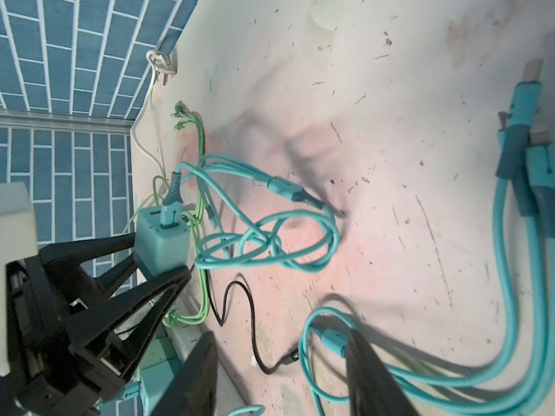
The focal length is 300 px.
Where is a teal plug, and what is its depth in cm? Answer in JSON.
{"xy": [163, 240], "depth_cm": 20.5}
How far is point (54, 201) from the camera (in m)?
0.721
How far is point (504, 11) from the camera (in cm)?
12.0
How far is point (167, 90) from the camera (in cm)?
50.9
